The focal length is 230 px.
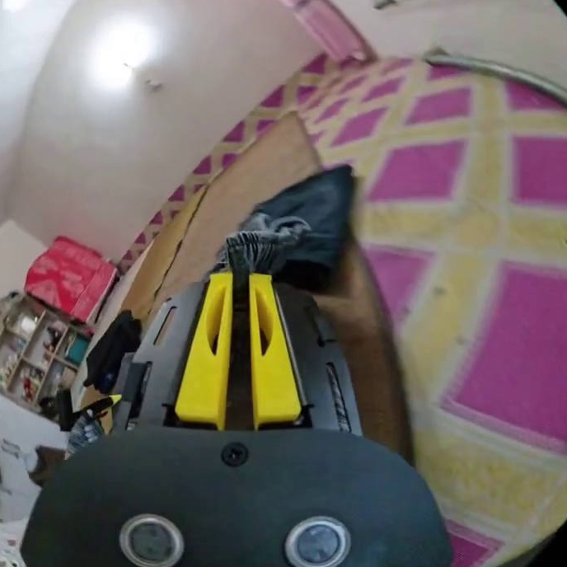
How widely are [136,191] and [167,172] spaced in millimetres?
395

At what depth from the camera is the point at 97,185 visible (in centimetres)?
161.5

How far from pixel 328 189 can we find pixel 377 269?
0.660ft

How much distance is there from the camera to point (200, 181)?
5.564 ft

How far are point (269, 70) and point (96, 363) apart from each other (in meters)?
1.90

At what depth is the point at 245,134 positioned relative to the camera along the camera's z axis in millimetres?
1434

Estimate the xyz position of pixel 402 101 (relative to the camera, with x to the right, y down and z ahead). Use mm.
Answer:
(361, -496, 500)

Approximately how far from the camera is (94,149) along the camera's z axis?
4.448 feet

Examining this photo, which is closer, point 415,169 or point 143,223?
point 415,169

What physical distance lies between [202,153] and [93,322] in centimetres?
211.3

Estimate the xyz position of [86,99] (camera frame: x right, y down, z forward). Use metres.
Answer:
(-1.484, -1.476, 1.028)

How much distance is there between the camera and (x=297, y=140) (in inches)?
33.35

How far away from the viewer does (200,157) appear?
1564 millimetres

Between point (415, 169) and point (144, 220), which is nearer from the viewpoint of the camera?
point (415, 169)

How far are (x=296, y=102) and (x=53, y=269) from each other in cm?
290.5

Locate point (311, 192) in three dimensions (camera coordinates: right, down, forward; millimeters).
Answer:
(62, -188, 469)

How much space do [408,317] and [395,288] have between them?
0.04 meters

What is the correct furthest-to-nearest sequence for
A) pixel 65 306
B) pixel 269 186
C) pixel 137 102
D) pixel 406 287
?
pixel 65 306
pixel 137 102
pixel 269 186
pixel 406 287

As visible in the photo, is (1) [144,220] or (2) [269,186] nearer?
(2) [269,186]

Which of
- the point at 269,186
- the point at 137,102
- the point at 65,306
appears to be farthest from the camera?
the point at 65,306

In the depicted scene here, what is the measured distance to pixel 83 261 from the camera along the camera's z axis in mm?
2036

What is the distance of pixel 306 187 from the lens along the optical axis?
1.601 ft

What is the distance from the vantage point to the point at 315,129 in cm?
79.7
